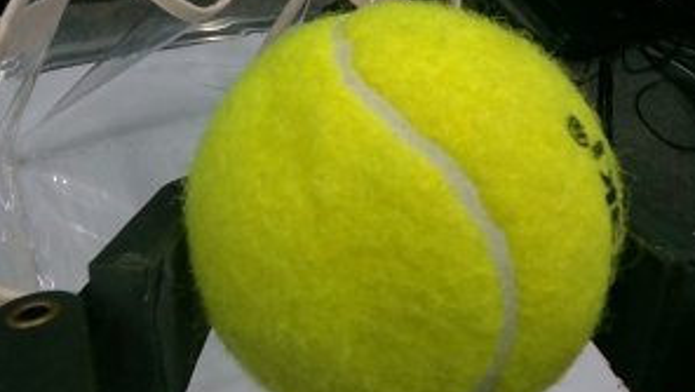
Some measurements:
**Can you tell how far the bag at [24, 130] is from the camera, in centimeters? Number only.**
37.8

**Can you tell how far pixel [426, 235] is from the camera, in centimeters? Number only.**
5.3

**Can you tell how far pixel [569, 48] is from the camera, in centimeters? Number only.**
153.2

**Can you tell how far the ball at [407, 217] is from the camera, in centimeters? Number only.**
5.3

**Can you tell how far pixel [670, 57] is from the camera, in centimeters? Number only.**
161.0

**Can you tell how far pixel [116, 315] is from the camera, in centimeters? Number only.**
6.8

